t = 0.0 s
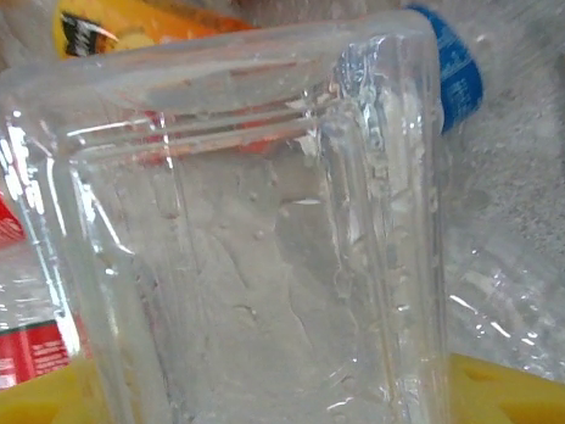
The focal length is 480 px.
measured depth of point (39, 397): 7 centimeters.
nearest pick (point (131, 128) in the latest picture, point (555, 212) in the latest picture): Point (131, 128) in the latest picture.
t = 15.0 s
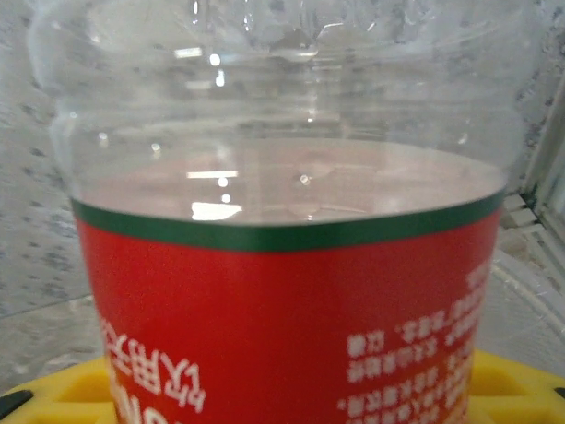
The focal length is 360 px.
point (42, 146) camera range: 39 centimeters.
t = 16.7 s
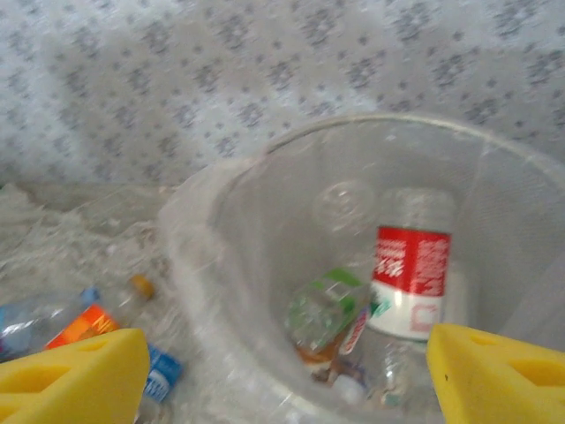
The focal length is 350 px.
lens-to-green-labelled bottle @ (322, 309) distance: 35 centimeters.
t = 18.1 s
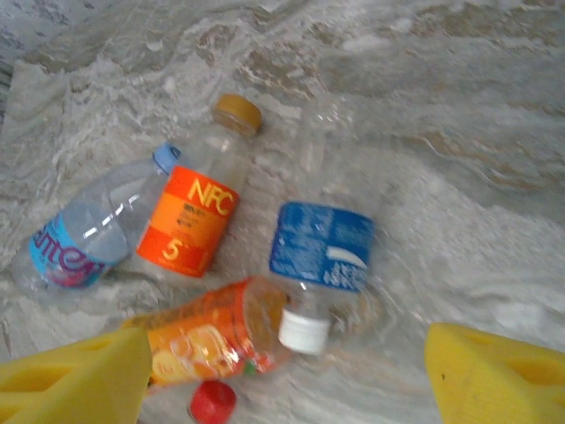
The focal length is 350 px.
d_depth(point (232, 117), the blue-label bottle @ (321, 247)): 8 centimeters.
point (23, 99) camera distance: 54 centimeters.
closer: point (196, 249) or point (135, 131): Point (196, 249).
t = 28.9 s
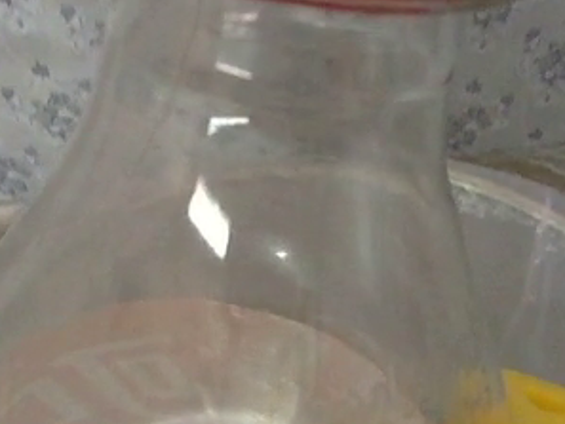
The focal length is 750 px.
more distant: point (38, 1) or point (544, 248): Point (38, 1).
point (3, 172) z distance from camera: 55 centimeters.
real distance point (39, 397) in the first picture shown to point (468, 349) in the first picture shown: 23 centimeters.
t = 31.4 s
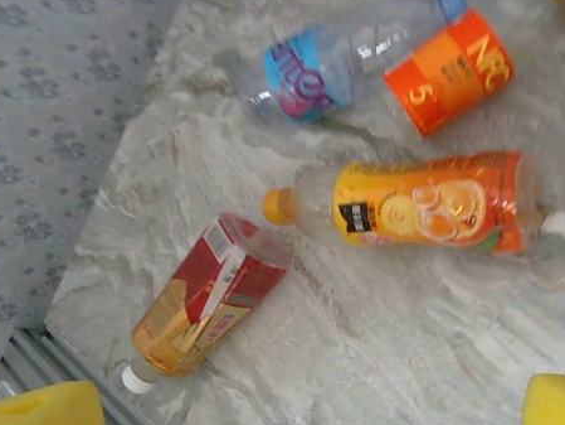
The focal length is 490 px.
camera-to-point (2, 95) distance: 59 centimeters.
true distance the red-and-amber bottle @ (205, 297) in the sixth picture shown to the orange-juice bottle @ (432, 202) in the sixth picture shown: 19 centimeters.
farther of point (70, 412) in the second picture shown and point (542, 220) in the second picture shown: Point (542, 220) in the second picture shown.
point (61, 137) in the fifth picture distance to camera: 52 centimeters.
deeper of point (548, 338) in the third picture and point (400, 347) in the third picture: Point (400, 347) in the third picture.
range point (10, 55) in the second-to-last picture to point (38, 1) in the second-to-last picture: 5 centimeters.
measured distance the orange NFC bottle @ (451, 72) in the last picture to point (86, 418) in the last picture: 31 centimeters.
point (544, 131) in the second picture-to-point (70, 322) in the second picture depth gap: 12 centimeters.
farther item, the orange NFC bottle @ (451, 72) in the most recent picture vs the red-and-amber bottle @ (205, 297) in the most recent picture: The red-and-amber bottle.
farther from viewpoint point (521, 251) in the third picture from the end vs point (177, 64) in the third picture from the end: Point (177, 64) in the third picture from the end.
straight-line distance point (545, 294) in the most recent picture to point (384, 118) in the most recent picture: 19 centimeters.
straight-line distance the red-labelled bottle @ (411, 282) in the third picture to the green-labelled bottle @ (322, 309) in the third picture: 10 centimeters.
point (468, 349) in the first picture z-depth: 26 centimeters.
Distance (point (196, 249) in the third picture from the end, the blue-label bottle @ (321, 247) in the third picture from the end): 11 centimeters.
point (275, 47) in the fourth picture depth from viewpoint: 33 centimeters.
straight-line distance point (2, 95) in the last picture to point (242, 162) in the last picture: 31 centimeters.
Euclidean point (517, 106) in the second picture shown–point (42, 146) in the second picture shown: 54 centimeters.
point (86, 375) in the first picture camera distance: 7 centimeters.
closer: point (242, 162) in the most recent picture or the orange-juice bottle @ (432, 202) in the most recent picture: The orange-juice bottle @ (432, 202) in the most recent picture.
